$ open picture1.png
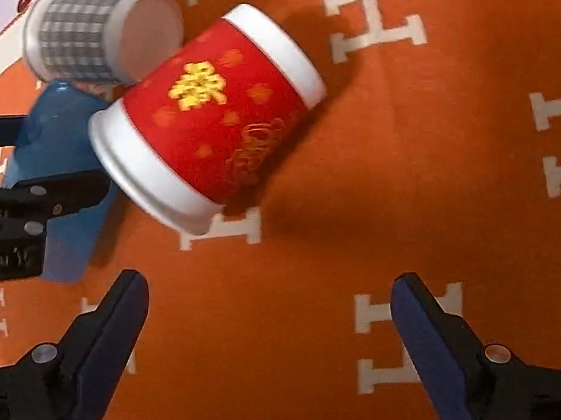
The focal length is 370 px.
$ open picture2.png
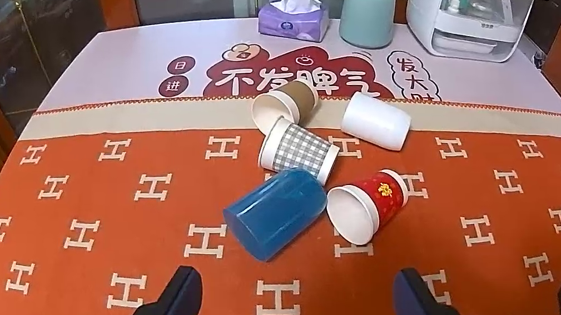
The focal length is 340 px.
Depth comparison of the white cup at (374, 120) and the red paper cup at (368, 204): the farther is the white cup.
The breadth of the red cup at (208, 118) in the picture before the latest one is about 58 mm.
